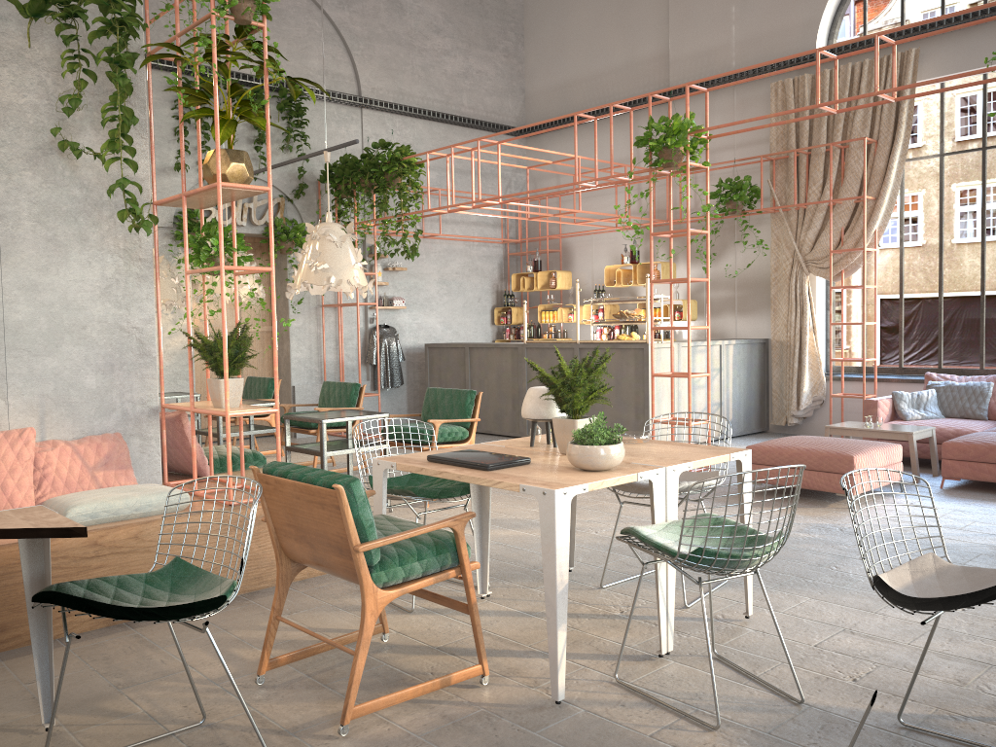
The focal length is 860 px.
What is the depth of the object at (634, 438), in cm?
450.7
